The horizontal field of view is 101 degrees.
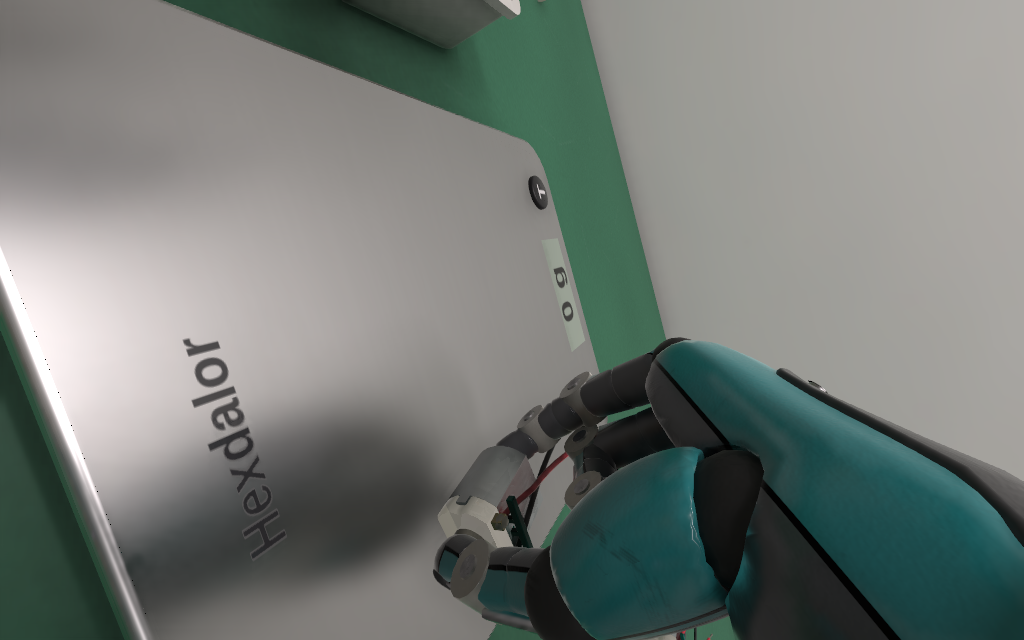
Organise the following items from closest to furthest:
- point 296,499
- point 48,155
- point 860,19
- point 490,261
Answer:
point 48,155, point 296,499, point 490,261, point 860,19

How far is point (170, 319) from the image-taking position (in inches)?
2.81

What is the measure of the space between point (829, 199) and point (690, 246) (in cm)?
15.0

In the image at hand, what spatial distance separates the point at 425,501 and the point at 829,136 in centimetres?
56.7

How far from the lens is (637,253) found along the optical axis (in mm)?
514

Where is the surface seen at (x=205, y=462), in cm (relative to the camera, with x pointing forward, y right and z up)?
(7.2, -5.2, -2.4)

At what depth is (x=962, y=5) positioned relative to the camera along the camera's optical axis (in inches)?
15.73

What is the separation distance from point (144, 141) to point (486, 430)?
11.2 cm

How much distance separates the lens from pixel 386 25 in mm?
170

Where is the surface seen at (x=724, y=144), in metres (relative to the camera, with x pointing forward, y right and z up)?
(0.507, 0.255, 0.210)

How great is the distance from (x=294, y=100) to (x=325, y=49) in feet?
0.171

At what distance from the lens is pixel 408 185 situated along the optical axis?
133 mm

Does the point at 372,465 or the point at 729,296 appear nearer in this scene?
the point at 372,465

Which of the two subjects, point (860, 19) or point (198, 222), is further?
point (860, 19)

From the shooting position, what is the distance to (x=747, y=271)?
1.720 ft

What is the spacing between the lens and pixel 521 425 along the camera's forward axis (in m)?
0.117

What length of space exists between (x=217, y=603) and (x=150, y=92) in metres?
0.089

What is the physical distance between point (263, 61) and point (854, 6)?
0.588 m

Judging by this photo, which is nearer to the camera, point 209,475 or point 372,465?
point 209,475

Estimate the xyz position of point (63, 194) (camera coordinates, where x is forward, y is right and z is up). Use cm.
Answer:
(6.3, -6.7, 1.9)

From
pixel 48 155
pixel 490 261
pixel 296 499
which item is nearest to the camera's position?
pixel 48 155

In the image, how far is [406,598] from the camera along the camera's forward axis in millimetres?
101

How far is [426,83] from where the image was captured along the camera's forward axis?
187 millimetres
